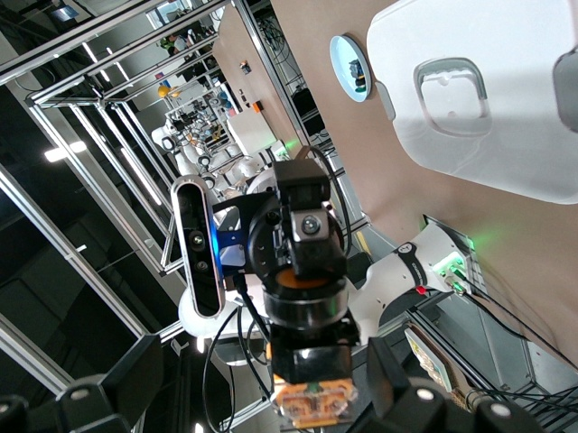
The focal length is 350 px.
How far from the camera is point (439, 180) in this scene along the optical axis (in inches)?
33.45

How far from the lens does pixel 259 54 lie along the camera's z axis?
6.369 ft

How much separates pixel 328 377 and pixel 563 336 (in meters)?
0.764

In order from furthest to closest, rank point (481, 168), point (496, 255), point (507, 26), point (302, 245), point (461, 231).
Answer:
point (461, 231) > point (496, 255) > point (481, 168) > point (507, 26) > point (302, 245)

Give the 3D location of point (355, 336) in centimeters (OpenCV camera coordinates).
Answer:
(3.5, 6.5, 19.1)

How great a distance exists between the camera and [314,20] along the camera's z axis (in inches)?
40.17

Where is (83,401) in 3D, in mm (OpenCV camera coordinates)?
(-61, 54, 102)

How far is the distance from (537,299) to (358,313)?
0.386 m

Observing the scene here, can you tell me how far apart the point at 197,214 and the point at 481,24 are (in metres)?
0.302

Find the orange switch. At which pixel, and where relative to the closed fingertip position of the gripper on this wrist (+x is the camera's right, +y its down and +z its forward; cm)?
[315, 400], offset (2.5, 4.4, 3.2)

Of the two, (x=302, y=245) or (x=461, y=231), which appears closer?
(x=302, y=245)

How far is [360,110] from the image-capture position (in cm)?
106.0

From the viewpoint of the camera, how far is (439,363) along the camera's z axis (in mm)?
1664

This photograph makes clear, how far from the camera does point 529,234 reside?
0.643 meters

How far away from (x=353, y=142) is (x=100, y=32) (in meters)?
0.943

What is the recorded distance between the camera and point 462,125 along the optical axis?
1.354ft

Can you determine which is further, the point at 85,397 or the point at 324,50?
the point at 324,50

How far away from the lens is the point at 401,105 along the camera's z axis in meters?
0.516
